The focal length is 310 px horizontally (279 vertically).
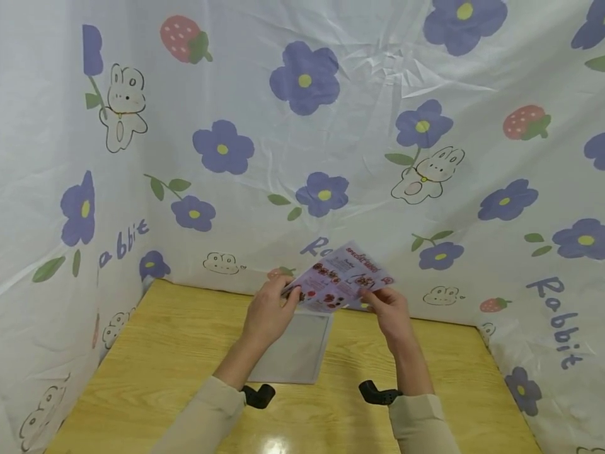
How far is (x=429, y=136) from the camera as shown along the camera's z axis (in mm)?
559

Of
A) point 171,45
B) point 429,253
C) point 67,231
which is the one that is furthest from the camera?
point 429,253

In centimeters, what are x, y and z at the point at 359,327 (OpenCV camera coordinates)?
(16.2, 31.8, 87.8)

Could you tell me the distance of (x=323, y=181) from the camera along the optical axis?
63.5cm

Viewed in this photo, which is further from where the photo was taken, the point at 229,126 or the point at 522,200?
the point at 522,200

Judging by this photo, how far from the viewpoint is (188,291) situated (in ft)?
2.900

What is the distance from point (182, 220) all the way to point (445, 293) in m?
0.731

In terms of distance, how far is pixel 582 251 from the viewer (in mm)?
696

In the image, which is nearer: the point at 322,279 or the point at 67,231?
the point at 67,231

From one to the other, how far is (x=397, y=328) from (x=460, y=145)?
1.324 feet

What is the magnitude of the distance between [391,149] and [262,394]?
516 millimetres

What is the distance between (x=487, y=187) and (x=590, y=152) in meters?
0.187

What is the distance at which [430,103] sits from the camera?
52.6 cm

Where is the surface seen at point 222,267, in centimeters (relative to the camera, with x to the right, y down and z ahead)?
(-21.2, 11.7, 82.0)

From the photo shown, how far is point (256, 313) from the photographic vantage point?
0.521 metres

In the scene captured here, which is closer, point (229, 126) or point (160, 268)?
point (229, 126)

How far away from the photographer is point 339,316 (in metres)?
0.918

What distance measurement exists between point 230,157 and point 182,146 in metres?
0.096

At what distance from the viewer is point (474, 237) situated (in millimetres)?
736

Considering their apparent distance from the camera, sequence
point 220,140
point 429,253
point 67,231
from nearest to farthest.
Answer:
1. point 67,231
2. point 220,140
3. point 429,253

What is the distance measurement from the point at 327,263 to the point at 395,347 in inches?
7.75

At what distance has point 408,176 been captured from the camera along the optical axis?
63.5 centimetres

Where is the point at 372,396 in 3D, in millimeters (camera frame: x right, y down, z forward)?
(112, 303, 496)
